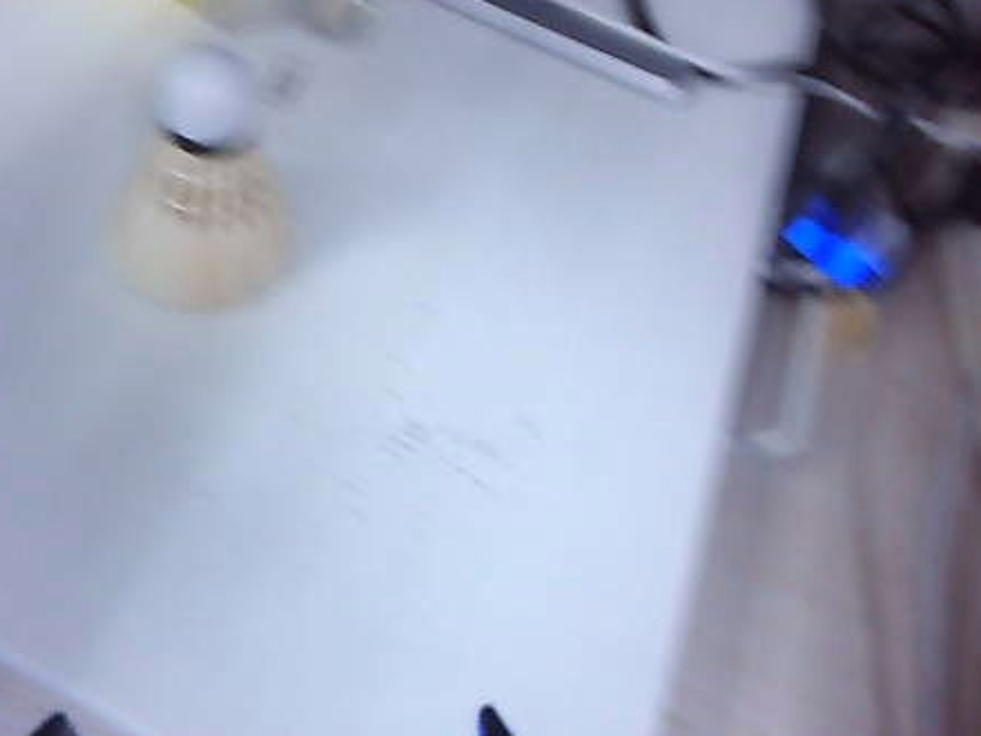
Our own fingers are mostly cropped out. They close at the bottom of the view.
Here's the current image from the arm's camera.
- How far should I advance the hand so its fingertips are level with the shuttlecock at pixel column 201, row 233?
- 8.8 in
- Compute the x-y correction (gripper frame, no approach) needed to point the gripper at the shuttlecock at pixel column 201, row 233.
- Left 2.0 in, then down 2.3 in
